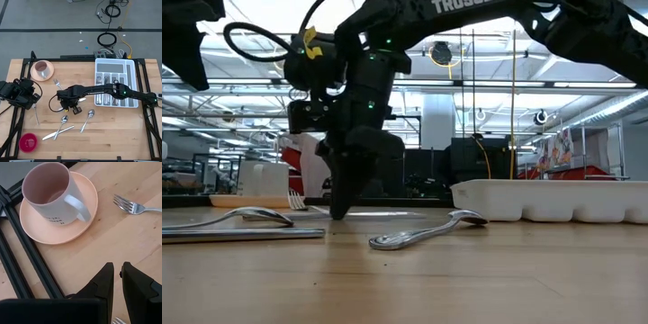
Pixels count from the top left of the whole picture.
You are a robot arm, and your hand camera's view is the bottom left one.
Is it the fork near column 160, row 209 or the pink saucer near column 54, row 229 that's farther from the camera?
pink saucer
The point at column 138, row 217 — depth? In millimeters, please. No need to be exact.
296
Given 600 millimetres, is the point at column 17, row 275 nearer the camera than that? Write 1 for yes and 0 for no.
1
